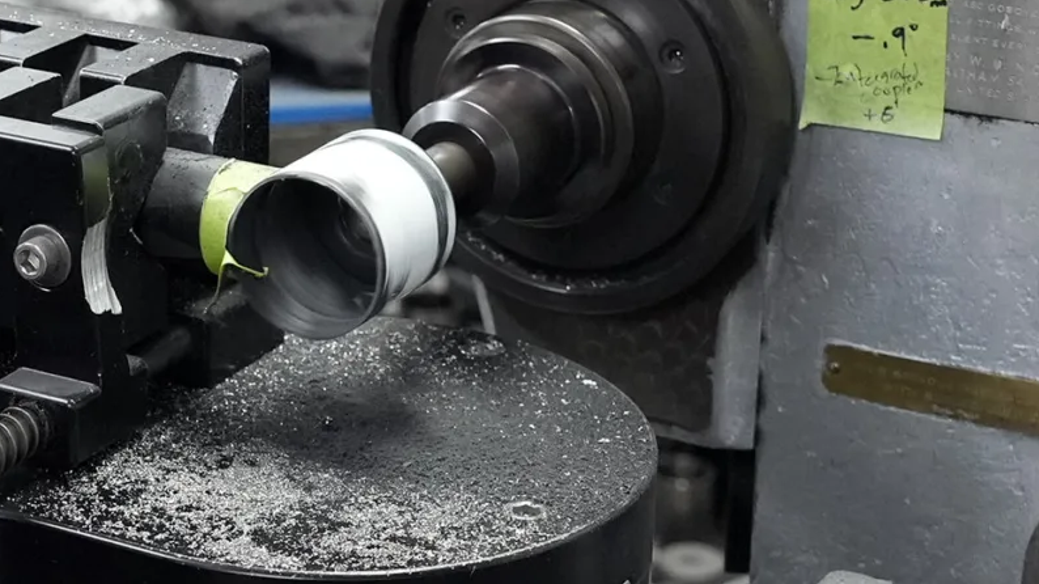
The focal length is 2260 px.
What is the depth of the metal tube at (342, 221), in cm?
94.9
